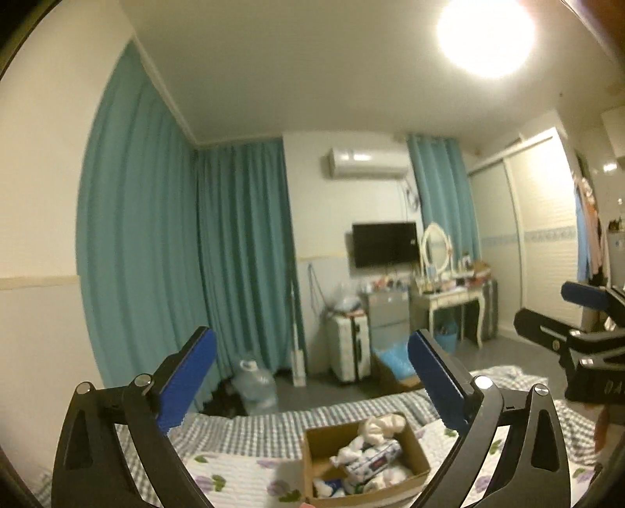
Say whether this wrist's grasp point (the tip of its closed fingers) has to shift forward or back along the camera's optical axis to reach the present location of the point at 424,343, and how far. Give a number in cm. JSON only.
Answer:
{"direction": "back", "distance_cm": 3.7}

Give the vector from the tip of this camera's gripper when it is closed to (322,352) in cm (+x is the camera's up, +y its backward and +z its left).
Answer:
(-84.6, -213.0, -11.7)

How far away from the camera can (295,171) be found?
7.631 ft

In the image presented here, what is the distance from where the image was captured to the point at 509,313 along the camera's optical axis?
197.4cm

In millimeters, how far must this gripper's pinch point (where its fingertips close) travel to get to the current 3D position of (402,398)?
684

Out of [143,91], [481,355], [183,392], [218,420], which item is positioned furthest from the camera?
[481,355]

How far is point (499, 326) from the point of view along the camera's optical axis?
211.0cm

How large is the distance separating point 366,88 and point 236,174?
4.942 feet

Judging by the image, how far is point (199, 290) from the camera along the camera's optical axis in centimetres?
201.8

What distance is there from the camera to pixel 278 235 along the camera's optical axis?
7.564 ft

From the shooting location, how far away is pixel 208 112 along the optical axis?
1711 mm

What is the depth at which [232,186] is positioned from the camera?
226.7 cm

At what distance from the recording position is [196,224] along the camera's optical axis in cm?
213.2

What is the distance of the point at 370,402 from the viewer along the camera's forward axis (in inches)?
24.58

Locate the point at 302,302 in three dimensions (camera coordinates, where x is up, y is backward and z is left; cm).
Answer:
(-37.3, -228.1, 7.7)

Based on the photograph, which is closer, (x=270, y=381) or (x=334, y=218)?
(x=270, y=381)

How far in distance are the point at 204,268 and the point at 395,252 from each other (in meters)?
1.87

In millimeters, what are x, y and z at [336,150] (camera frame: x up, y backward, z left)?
(1104, -2183, -255)

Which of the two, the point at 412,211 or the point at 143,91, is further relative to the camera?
the point at 412,211

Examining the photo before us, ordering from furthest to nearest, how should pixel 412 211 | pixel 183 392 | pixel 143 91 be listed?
pixel 412 211
pixel 143 91
pixel 183 392

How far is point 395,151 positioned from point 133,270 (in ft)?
8.44

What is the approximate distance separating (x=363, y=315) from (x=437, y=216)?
1463 millimetres

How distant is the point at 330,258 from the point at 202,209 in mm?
1345

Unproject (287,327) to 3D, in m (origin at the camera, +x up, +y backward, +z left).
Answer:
(-0.624, -2.270, 0.225)

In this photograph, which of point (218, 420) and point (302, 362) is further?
point (302, 362)

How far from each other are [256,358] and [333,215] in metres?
1.60

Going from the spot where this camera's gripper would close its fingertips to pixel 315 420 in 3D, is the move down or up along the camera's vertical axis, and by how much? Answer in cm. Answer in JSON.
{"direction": "down", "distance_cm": 40.9}
